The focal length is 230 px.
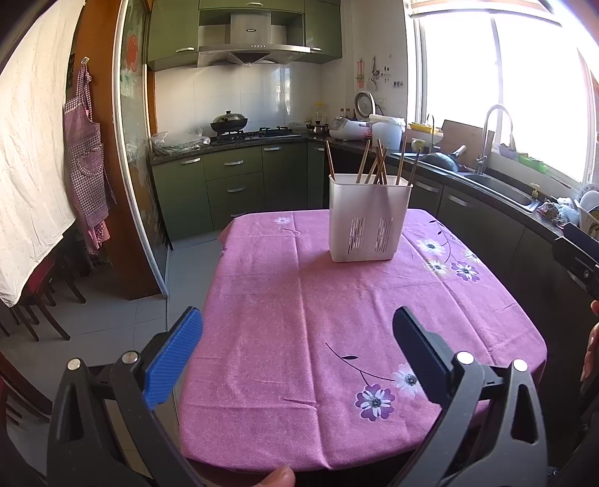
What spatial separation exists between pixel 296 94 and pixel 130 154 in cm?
176.0

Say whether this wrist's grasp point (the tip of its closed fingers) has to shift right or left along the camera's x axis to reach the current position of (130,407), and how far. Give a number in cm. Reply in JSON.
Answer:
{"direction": "left", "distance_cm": 4.8}

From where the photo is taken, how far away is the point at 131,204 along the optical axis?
0.960 meters

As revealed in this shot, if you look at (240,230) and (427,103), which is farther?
(427,103)

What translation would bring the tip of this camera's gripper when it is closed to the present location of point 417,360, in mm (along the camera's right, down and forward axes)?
(51, 13, -52)

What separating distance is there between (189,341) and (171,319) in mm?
1328

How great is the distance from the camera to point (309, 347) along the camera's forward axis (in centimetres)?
28.0

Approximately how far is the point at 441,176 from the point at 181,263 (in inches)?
69.45

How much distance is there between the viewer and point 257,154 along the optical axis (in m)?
1.692

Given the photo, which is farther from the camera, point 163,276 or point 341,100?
point 341,100

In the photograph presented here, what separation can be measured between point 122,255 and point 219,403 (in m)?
1.297

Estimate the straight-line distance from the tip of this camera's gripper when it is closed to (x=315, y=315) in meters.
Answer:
0.209

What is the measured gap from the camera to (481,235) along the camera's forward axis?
678mm

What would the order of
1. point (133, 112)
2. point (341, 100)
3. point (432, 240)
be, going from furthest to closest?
point (341, 100), point (133, 112), point (432, 240)

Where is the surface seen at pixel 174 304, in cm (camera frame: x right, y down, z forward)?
(-76.8, 36.7, 126.4)

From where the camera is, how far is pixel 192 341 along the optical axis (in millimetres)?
97

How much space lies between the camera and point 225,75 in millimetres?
1657

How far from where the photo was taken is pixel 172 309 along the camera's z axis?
1230 millimetres

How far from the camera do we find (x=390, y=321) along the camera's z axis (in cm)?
30.8

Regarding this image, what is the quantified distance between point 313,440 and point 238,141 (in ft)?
6.071

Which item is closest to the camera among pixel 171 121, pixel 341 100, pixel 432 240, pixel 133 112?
pixel 432 240

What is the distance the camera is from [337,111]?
1974 mm

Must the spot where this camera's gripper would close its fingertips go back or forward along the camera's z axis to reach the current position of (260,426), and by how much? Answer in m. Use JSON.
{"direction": "forward", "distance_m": 0.057}

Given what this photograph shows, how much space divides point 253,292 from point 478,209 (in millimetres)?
847

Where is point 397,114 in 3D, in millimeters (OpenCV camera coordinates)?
(785, -1027, 1474)

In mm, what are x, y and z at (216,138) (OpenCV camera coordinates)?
(-690, -922, 1751)

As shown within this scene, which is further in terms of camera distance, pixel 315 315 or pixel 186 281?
pixel 186 281
